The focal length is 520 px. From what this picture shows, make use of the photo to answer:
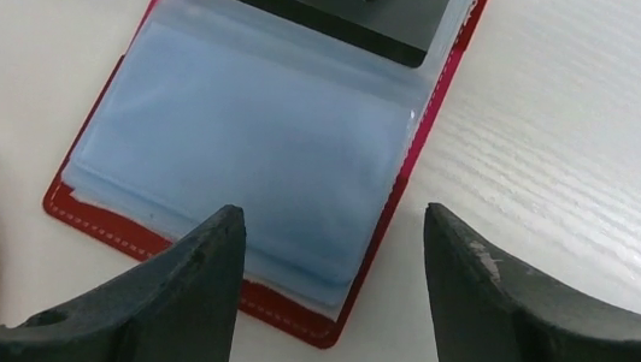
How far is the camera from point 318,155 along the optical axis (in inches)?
6.55

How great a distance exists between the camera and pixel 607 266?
15.3 cm

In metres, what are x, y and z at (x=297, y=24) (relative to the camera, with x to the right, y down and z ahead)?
(-0.007, -0.050, 0.162)

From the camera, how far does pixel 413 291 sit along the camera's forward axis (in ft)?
0.523

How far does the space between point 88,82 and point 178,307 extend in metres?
0.121

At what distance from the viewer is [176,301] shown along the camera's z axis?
0.088 m

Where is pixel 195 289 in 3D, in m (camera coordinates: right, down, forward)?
(-0.023, 0.020, 0.098)

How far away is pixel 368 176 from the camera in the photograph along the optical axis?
163mm

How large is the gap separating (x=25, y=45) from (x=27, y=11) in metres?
0.013

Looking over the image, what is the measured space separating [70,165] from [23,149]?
2.0 cm

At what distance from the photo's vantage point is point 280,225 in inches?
6.44

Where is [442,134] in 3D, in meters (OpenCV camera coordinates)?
(0.039, -0.015, 0.162)

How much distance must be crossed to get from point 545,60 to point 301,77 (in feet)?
0.256

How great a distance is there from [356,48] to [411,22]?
0.019 meters

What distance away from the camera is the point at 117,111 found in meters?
0.174

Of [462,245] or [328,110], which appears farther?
[328,110]

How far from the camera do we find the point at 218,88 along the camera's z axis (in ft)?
0.565

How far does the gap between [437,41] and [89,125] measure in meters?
0.117

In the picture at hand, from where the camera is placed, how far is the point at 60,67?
0.597 feet

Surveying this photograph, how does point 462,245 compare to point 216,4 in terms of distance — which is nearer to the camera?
point 462,245

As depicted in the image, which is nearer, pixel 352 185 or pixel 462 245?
pixel 462 245
